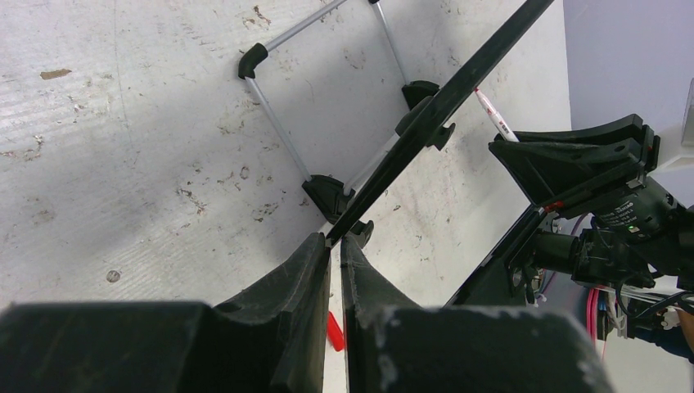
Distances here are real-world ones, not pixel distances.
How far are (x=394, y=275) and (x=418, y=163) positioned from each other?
0.394 feet

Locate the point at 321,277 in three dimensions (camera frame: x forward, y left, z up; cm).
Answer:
(12.3, 0.8, -2.6)

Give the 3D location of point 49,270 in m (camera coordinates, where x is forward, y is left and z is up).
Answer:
(0.181, 0.153, -0.036)

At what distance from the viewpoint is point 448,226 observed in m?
0.423

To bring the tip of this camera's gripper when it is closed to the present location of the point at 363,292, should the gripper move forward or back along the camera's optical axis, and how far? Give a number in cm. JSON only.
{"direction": "back", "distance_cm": 6.5}

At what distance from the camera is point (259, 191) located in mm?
255

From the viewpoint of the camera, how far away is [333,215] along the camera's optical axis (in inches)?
11.39

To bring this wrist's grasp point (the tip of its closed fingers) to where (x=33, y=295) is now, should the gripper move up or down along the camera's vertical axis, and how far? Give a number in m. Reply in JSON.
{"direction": "down", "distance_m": 0.031}

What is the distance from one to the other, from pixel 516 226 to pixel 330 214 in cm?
38.5

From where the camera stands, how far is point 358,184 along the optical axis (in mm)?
319

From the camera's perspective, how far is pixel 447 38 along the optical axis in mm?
386

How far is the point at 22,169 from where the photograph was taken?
0.558 feet

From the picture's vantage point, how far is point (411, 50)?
1.144ft

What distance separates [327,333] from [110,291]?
0.577ft

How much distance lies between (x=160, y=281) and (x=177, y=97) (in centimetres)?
11.2

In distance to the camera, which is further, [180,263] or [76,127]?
[180,263]

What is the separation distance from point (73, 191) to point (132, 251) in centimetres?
4.5

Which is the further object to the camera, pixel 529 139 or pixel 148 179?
pixel 529 139

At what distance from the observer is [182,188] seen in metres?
0.220

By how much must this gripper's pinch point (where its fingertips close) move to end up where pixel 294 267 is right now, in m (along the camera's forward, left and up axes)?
(-0.046, 0.010, -0.002)

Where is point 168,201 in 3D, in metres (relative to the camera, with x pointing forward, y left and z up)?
(0.216, 0.108, 0.000)

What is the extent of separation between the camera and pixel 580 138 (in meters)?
0.336

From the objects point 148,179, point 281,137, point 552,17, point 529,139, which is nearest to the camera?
point 148,179

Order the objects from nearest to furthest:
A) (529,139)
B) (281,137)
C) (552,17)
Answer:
(281,137) < (529,139) < (552,17)

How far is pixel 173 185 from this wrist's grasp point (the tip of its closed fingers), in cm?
12.3

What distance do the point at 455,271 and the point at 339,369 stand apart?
0.198m
